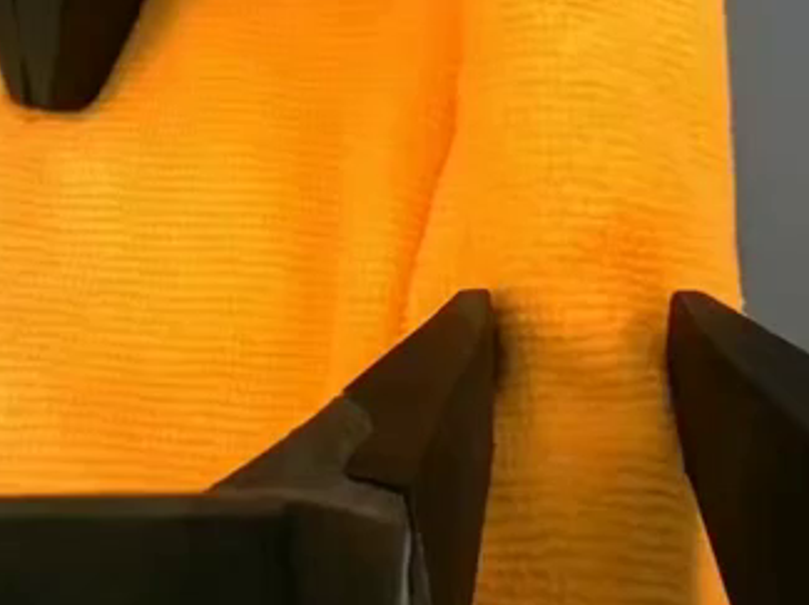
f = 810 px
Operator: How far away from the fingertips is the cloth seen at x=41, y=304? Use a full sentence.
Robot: The separation between the fingertips and the cloth seen at x=41, y=304 measures 8.3 centimeters.
